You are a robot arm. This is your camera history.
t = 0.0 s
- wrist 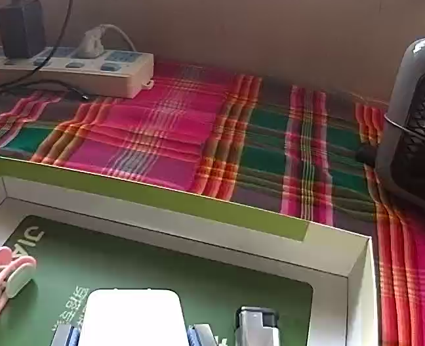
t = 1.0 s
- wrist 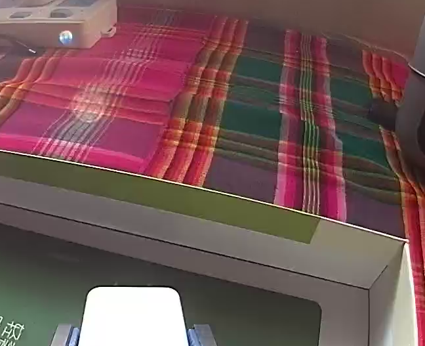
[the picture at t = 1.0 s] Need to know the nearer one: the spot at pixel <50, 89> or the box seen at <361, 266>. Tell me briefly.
The box seen at <361, 266>, it seems.
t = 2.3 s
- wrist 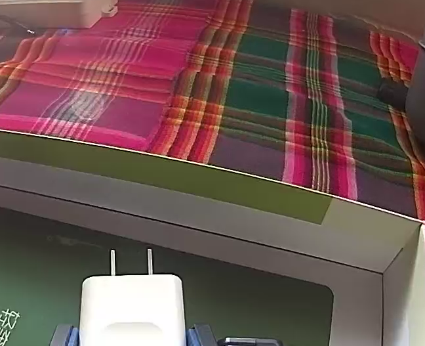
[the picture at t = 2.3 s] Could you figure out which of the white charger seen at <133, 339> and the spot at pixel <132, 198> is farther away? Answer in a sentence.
I think the spot at pixel <132, 198>.
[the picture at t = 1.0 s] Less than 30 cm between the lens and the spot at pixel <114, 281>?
yes
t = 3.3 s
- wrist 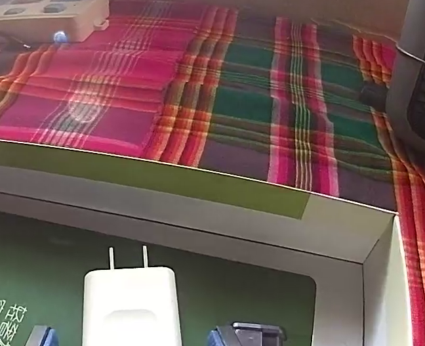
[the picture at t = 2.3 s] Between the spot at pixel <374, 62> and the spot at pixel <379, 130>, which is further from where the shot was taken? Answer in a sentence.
That would be the spot at pixel <374, 62>.
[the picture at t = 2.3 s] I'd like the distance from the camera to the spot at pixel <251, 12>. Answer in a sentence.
Its depth is about 35.1 cm.
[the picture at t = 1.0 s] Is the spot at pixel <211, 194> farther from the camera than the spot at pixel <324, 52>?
no
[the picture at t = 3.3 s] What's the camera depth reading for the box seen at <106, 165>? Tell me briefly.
Looks like 16.0 cm.
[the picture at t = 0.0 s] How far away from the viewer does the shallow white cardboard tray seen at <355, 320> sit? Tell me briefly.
Somewhere near 19.7 cm.
